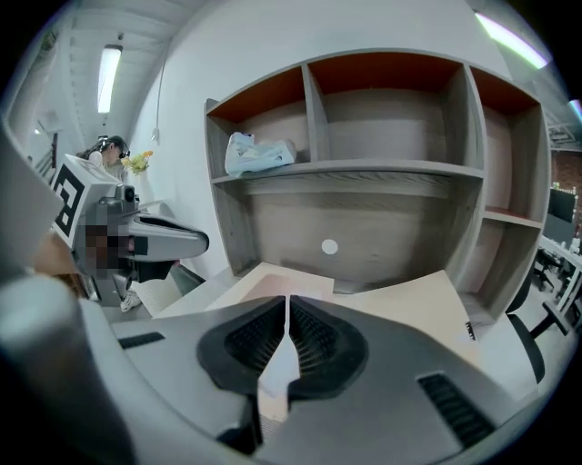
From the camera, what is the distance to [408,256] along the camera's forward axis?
308 millimetres

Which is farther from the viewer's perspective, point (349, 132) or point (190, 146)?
point (190, 146)

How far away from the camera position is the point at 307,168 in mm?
235

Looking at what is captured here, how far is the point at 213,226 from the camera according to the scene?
634 mm

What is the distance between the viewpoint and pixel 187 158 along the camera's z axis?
23.04 inches

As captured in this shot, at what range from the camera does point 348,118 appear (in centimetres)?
26.3

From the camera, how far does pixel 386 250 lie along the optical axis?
333 millimetres

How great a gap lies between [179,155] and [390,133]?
0.98 m

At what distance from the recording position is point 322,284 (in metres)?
0.35

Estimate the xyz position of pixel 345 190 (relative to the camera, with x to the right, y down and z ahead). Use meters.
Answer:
(0.139, -0.103, 0.327)

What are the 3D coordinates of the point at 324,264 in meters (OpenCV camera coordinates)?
(0.113, 0.112, 0.439)

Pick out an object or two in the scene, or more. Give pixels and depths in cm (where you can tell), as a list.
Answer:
- crumpled plastic bag (259, 150)
- wooden cubby shelf (391, 168): 19.2 cm

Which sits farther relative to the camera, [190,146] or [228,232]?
[190,146]

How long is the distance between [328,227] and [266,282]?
23.6 cm

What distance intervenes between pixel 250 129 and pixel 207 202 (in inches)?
15.84

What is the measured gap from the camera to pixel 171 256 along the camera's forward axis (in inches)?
4.87

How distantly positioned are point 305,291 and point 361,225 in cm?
23.9

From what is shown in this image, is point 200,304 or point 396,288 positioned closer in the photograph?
point 396,288
